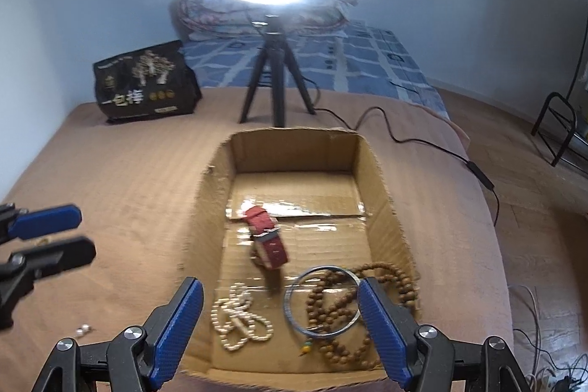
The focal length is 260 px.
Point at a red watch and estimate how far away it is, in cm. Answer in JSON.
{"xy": [268, 245], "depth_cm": 20.9}
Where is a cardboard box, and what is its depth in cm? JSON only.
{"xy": [319, 181], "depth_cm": 31.8}
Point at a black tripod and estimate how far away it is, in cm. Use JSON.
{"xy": [277, 52], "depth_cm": 30.0}
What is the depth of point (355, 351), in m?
0.18
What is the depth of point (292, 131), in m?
0.29
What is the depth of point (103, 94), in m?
0.42
